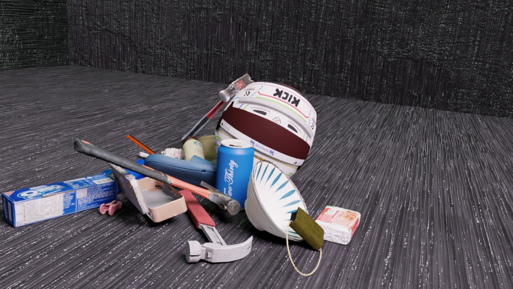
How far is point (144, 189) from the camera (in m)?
0.984
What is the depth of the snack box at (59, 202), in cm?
100.9
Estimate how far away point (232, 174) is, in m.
1.050
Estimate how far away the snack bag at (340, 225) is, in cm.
101.1
